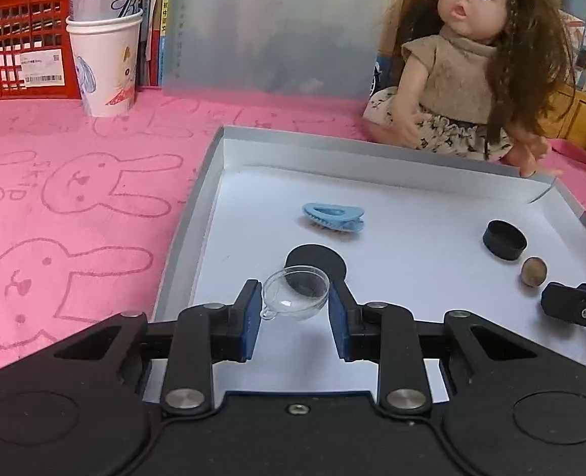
* **far object the spot at 259,194 vs the tray at 199,208:** the spot at 259,194
* **the tray at 199,208 ↔ the spot at 106,399 distance:** 15.5 cm
* **the spot at 352,179 / the spot at 23,329 distance:** 24.1 cm
